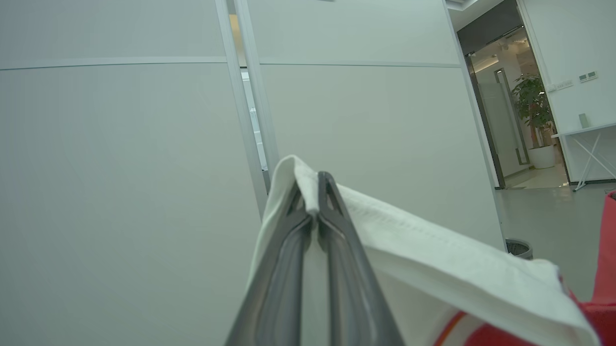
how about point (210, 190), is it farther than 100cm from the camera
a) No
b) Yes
a
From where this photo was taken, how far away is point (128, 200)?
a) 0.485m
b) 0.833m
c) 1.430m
a
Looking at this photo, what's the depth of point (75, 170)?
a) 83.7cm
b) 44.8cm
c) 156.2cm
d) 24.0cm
b
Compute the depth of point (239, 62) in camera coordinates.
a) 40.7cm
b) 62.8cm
b
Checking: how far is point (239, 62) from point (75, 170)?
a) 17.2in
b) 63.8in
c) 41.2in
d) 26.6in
a
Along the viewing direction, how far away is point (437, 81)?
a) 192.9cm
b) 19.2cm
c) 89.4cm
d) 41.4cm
c
